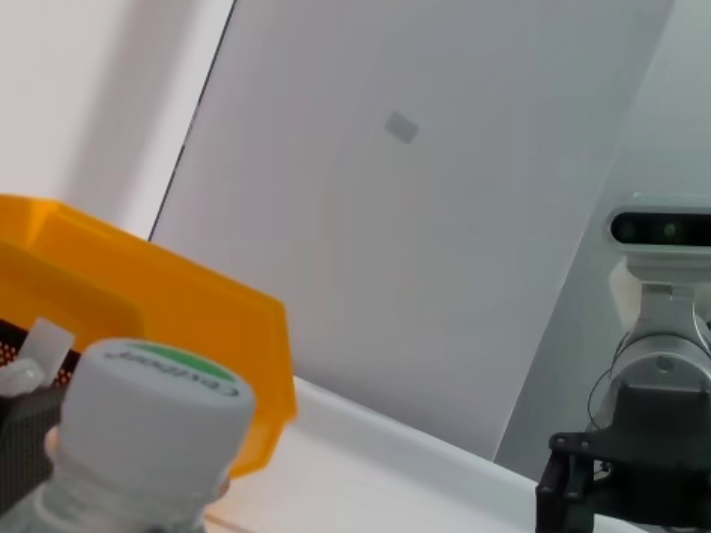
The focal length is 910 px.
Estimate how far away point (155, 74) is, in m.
0.811
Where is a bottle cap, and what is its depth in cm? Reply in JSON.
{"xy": [155, 418], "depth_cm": 15.7}
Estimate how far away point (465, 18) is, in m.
0.874
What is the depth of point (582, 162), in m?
0.872
